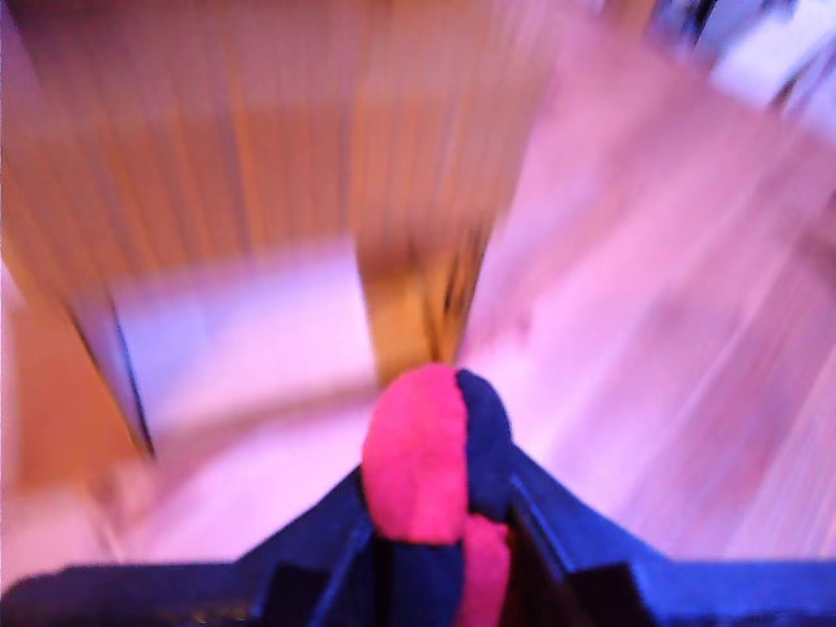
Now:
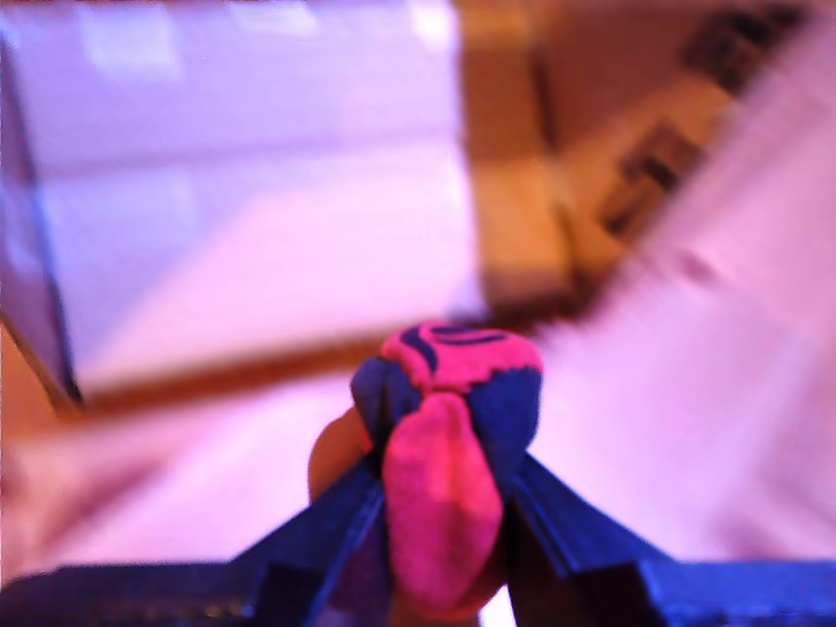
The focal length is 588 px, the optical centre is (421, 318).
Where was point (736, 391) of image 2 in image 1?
[538, 405]
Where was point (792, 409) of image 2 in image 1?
[573, 414]
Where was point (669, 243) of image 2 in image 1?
[507, 312]
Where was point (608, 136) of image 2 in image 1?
[435, 266]
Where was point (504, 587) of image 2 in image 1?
moved
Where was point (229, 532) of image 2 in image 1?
[231, 502]
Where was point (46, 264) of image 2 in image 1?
[126, 362]
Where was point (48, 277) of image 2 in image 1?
[127, 369]
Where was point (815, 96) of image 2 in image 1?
[633, 191]
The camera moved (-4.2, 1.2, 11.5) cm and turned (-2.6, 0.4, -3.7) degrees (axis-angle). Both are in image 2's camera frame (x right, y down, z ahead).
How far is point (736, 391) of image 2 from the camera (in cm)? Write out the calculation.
Same point in image 1: (538, 405)
Lens distortion: small
Corrected for the turn = (538, 405) rotated by (2.6, -0.4, 3.7) degrees = (528, 385)
Disparity in x = 528 - 736 = -208 px
Pixels from centre = 528 - 421 = 107 px
Depth = (focal length × move right - pixels from centre × move ahead) / disparity = (588 × (-4.2) - 107 × 11.5) / (-208) = (-2469.6 - 1230.5) / (-208) = -3700.1 / (-208) = 17.8 cm
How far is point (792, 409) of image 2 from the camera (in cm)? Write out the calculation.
Same point in image 1: (573, 414)
Lens distortion: small
Corrected for the turn = (573, 414) rotated by (2.6, -0.4, 3.7) degrees = (562, 396)
Disparity in x = 562 - 792 = -230 px
Pixels from centre = 562 - 421 = 141 px
Depth = (focal length × move right - pixels from centre × move ahead) / disparity = (588 × (-4.2) - 141 × 11.5) / (-230) = (-2469.6 - 1621.5) / (-230) = -4091.1 / (-230) = 17.8 cm
